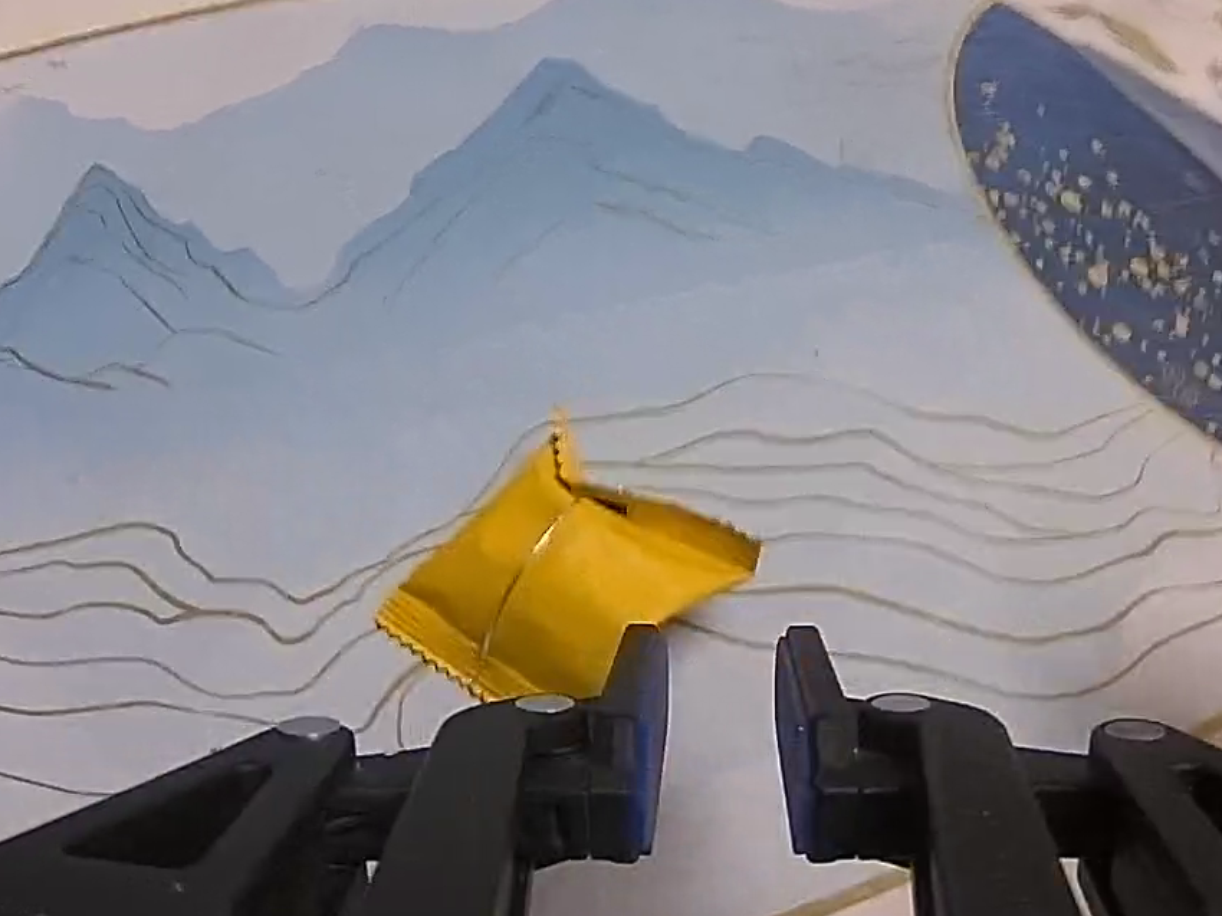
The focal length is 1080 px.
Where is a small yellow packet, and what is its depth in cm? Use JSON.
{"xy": [528, 601], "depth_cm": 19.3}
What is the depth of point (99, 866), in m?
0.064
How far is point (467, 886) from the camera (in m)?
0.069
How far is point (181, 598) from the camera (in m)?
0.199
